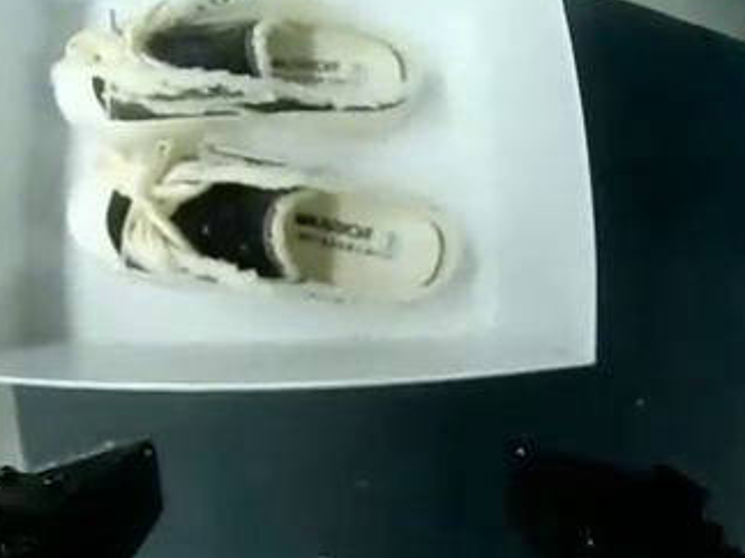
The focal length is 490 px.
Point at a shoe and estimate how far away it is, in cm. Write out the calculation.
Pixel: (167, 208)
Edges: (255, 292), (275, 164)
Size in pixels = sqrt((275 - 255)**2 + (292 - 164)**2) = 130 px
True size ~ 6.6 cm
Depth = focal length * true size / size in pixels = 490 * 6.6 / 130 = 24.9 cm
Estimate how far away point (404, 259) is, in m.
0.312
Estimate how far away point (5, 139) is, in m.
0.296
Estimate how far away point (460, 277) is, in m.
0.341
